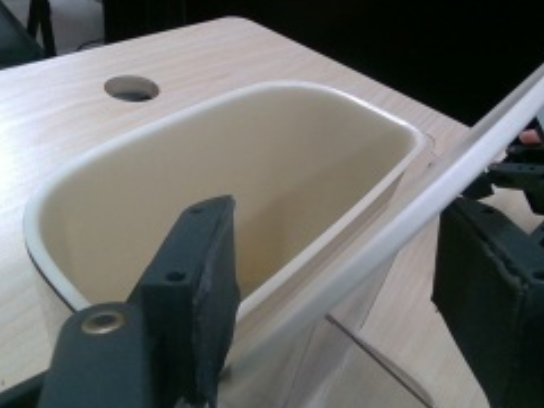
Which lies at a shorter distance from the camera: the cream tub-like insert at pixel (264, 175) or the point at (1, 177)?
The cream tub-like insert at pixel (264, 175)

